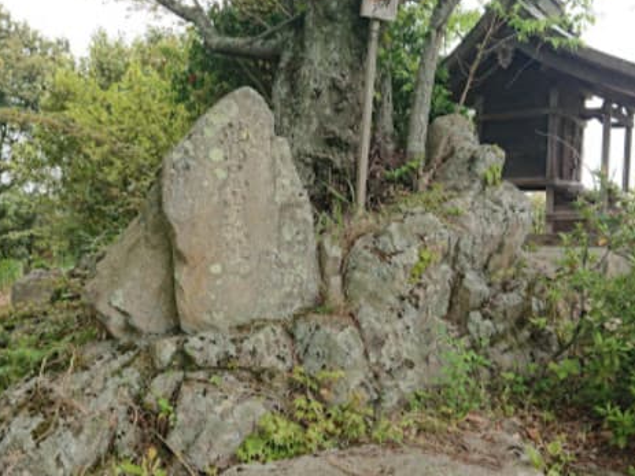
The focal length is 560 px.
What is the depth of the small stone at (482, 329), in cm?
509.4
